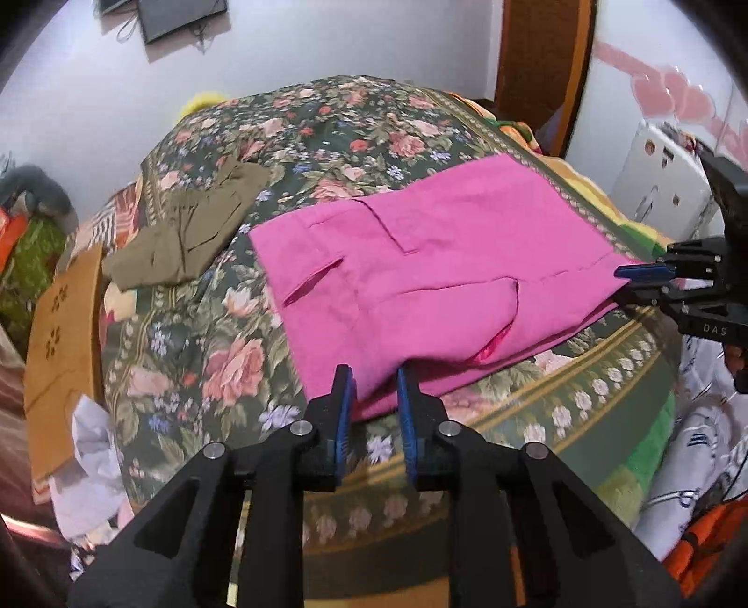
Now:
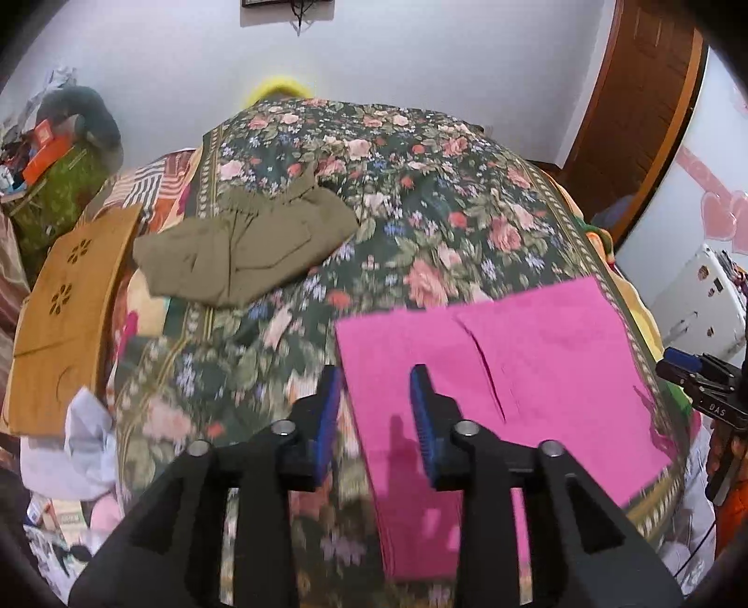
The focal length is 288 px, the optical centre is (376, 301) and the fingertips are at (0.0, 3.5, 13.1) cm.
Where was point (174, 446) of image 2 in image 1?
[153, 398]
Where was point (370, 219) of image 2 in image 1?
[279, 166]
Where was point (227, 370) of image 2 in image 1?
[191, 324]
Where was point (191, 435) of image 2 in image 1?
[169, 389]
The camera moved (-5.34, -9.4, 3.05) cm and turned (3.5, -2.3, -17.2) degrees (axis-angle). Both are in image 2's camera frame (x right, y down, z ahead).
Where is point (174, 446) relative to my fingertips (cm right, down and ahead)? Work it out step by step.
In image 1: (153, 398)
Lens distortion: too large to triangulate
Estimated depth ~ 19.5 cm
Right of the camera ~ -19.0 cm
Down from the camera ~ 13.7 cm
From the fingertips = (right, down, depth) - fingertips = (-19.0, 13.7, 19.5) - (0.0, 3.5, 13.1) = (-19.0, 10.2, 6.4) cm
Between the fingers? no
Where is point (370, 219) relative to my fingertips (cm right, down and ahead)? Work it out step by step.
In image 1: (279, 166)
Lens distortion: too large to triangulate
Estimated depth ~ 32.5 cm
Right of the camera ~ -0.6 cm
Down from the camera ~ -9.5 cm
From the fingertips = (right, down, depth) - fingertips = (-0.6, -9.5, 32.5) - (0.0, 3.5, 13.1) = (-0.6, -13.0, 19.4) cm
Between the fingers? no
